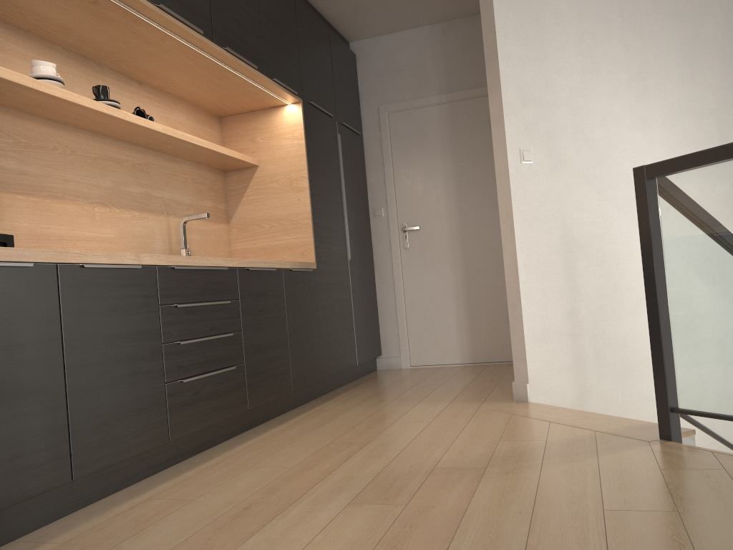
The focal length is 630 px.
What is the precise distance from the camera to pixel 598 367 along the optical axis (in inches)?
136

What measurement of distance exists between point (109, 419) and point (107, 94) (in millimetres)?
1550

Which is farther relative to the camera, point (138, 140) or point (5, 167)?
point (138, 140)

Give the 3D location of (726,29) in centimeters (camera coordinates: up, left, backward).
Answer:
(161, -235, -415)

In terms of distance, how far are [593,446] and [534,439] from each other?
25 cm

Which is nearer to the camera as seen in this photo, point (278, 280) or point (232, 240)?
point (278, 280)

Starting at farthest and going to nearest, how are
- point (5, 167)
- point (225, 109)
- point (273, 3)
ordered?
1. point (225, 109)
2. point (273, 3)
3. point (5, 167)

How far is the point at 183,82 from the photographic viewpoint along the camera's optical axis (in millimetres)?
3519

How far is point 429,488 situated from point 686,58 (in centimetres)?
335

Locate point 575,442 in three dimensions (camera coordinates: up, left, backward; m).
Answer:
(-0.63, -0.79, -2.38)

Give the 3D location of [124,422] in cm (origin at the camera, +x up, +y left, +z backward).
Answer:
(-52, 86, -225)

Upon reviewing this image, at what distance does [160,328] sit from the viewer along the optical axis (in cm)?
249

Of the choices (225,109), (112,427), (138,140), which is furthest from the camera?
(225,109)

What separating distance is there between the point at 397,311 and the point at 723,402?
10.3ft

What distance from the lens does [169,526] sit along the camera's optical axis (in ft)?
6.04

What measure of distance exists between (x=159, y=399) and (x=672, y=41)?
3602 millimetres

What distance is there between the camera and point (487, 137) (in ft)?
16.0

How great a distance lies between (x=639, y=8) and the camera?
12.4ft

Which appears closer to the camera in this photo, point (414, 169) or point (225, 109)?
point (225, 109)

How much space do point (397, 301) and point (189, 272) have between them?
8.58ft

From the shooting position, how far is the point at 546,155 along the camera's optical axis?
11.1ft

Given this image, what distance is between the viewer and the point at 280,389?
3400 millimetres

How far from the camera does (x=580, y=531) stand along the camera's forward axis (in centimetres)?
155
